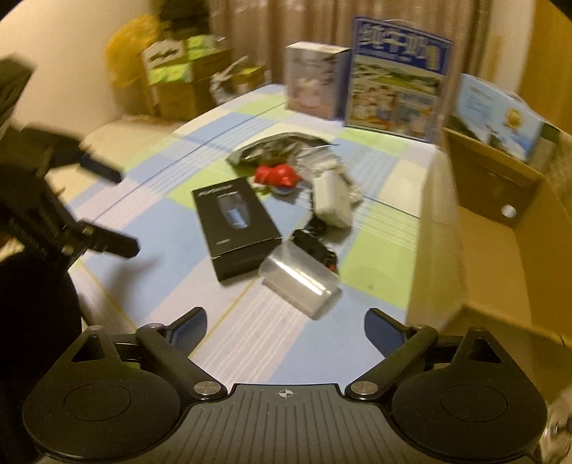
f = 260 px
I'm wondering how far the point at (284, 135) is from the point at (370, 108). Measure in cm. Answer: Around 26.2 centimeters, point to point.
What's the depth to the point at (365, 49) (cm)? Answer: 43.7 centimeters.
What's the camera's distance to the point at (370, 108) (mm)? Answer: It's roughly 542 millimeters from the lens.
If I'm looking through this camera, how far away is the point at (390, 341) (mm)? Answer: Depth: 99 millimeters.
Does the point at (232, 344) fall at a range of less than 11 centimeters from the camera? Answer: no
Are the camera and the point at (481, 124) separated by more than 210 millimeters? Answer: yes
